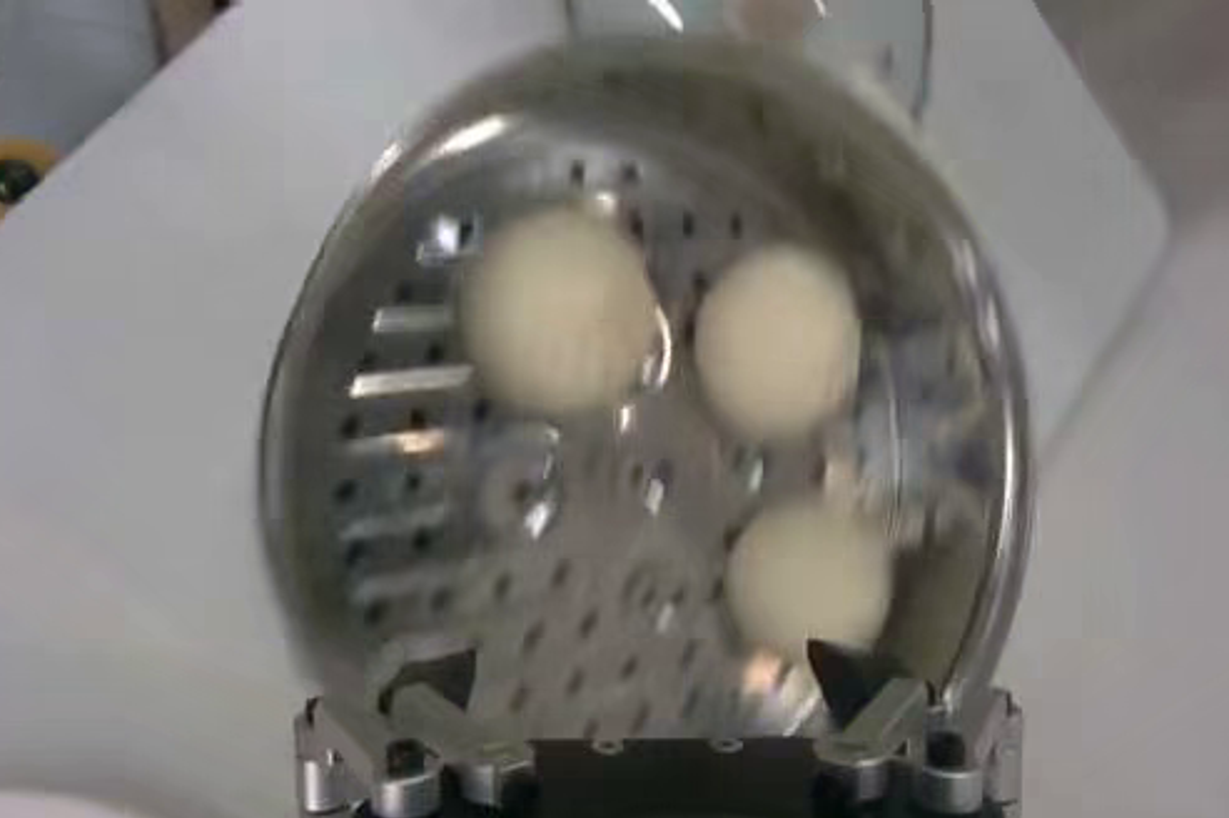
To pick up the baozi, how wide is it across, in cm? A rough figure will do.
Something like 7 cm.

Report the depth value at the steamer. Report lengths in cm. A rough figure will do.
Maybe 30 cm.

